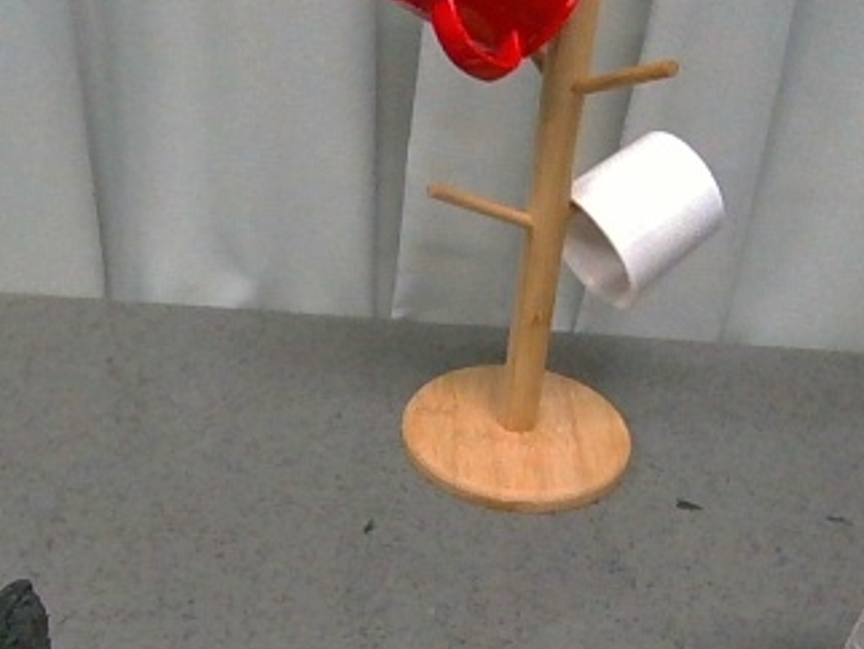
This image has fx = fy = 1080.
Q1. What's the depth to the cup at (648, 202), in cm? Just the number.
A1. 52.7

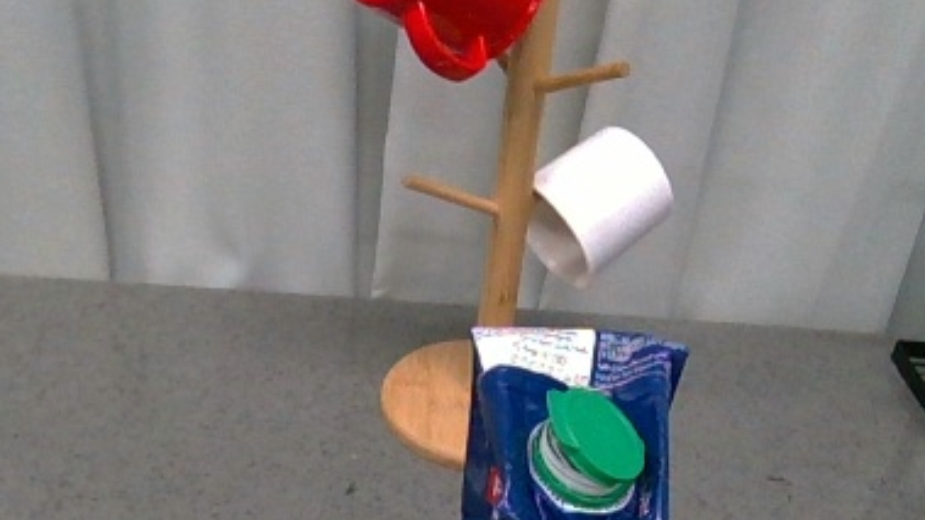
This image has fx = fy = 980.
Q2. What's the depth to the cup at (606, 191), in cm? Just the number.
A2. 52.6

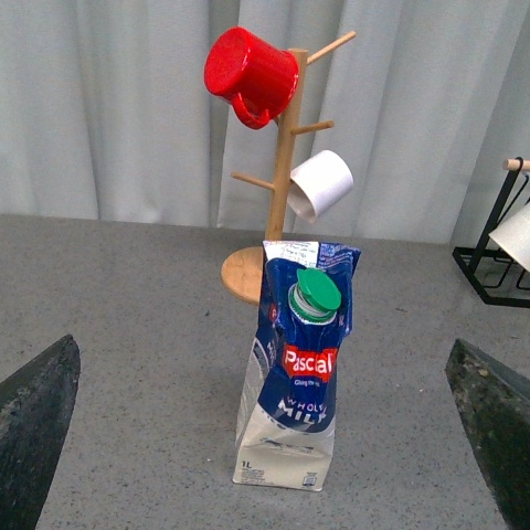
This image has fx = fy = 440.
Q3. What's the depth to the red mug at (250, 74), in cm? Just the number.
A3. 41.0

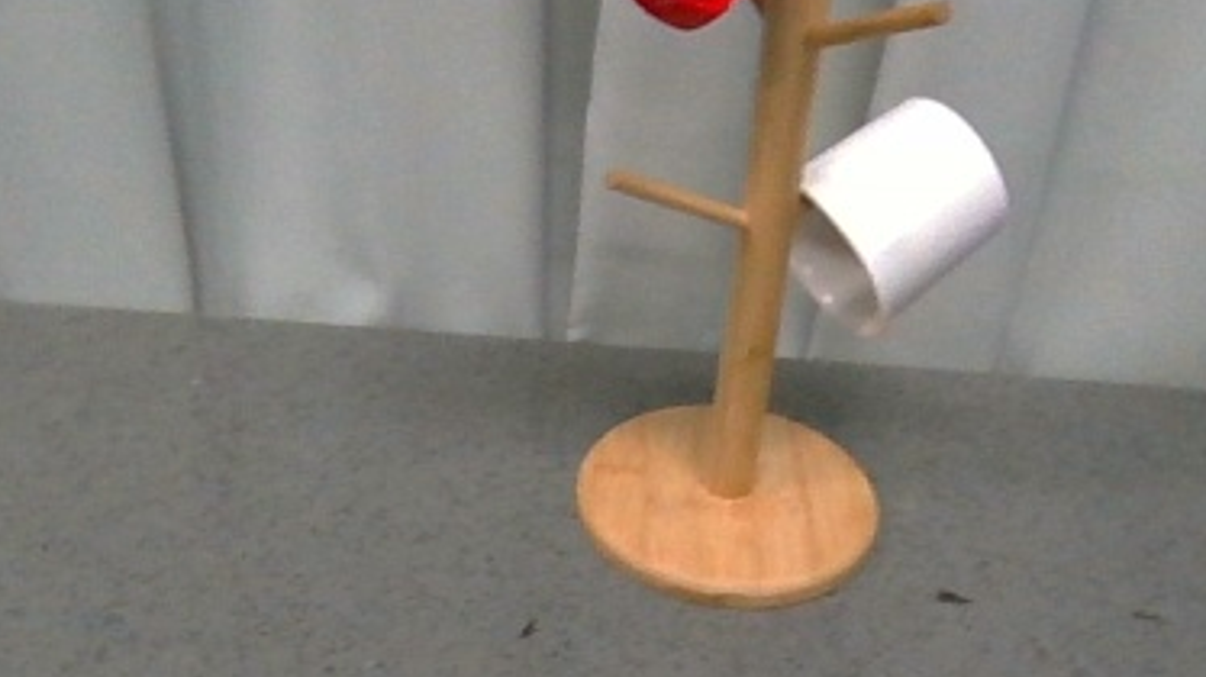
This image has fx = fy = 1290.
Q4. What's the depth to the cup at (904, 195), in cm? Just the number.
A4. 47.0

